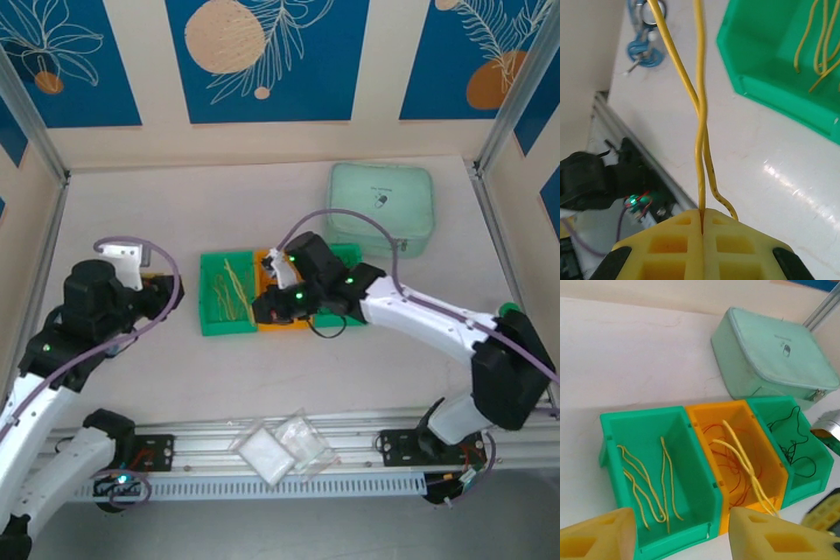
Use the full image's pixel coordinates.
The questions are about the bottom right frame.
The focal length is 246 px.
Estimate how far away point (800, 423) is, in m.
0.45
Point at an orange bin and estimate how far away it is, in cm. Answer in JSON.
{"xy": [771, 454], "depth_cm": 36.8}
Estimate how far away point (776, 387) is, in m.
0.49
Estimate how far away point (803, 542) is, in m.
0.07
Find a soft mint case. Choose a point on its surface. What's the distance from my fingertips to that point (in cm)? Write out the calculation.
Where the fingertips would meet: at (681, 520), depth ≈ 9.4 cm
Soft mint case: at (771, 351), depth ≈ 51.2 cm
Forward = object depth - fingertip depth = 51.2 - 9.4 = 41.8 cm
Right of the fingertips ≈ 19.5 cm
Down from the fingertips ≈ -19.7 cm
Total distance = √(forward² + right² + down²) = √(41.8² + 19.5² + (-19.7)²) = 50.2 cm
